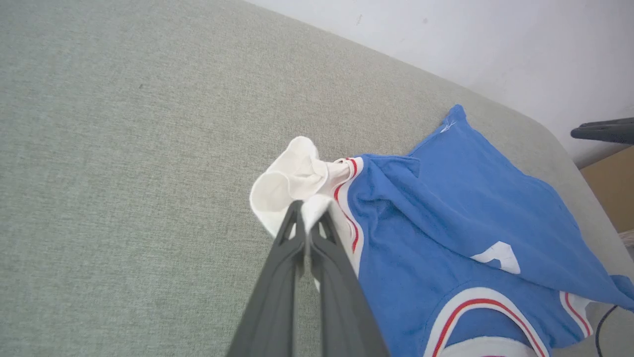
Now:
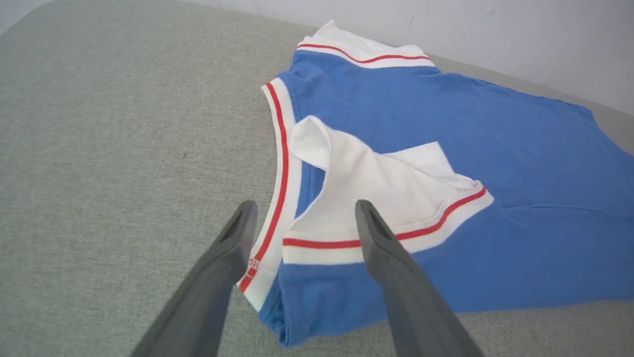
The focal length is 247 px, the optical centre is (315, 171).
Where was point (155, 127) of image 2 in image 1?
[114, 62]
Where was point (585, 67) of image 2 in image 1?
[503, 75]
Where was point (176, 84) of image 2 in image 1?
[137, 31]
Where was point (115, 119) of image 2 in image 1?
[76, 52]
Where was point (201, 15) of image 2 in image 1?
out of view
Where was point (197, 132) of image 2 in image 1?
[154, 70]
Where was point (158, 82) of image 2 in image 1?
[120, 27]
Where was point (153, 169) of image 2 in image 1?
[110, 93]
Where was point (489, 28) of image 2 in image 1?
[425, 32]
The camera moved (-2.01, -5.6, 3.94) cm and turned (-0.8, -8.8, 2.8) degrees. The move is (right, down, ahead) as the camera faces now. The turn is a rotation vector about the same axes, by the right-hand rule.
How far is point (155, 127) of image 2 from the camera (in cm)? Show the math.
In image 1: (114, 62)
Lens distortion: too large to triangulate
Depth ≈ 19.2 cm
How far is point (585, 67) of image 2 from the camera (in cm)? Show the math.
In image 1: (503, 75)
Lens distortion: too large to triangulate
Depth ≈ 48.2 cm
